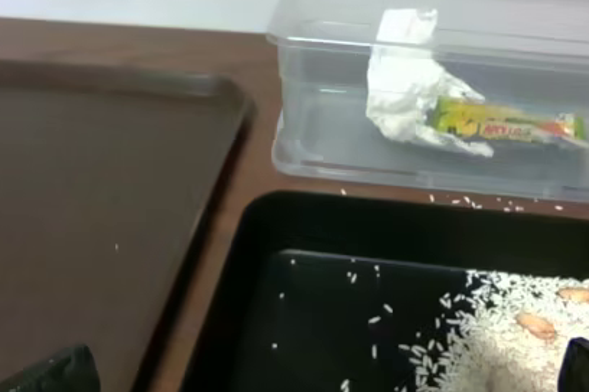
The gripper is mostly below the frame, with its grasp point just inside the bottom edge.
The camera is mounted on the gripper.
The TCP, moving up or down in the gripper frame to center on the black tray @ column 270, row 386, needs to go 0.10 m down.
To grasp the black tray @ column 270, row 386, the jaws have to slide left.
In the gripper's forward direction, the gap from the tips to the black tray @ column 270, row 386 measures 0.10 m.
